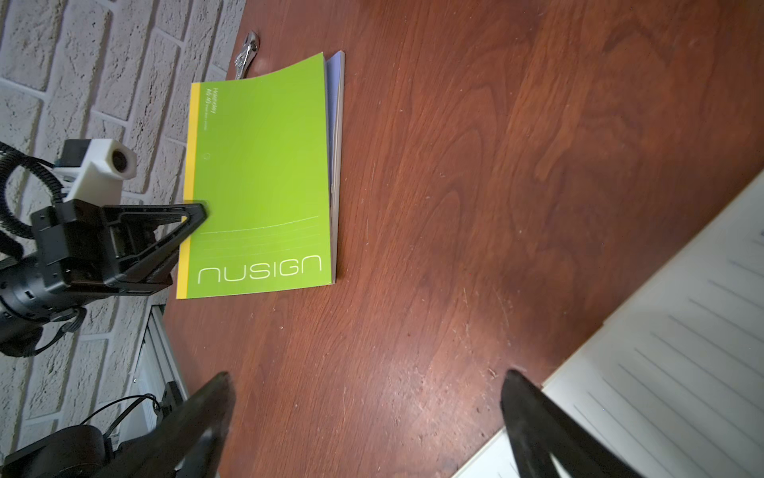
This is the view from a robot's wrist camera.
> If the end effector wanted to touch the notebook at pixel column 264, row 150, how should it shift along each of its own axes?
Left: 108 millimetres, then up: 38 millimetres, then forward: 212 millimetres.
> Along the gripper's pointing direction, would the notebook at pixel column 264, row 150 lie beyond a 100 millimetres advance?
Yes.
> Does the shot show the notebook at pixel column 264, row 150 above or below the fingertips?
Above.
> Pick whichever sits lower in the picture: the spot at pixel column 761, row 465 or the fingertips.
The spot at pixel column 761, row 465.
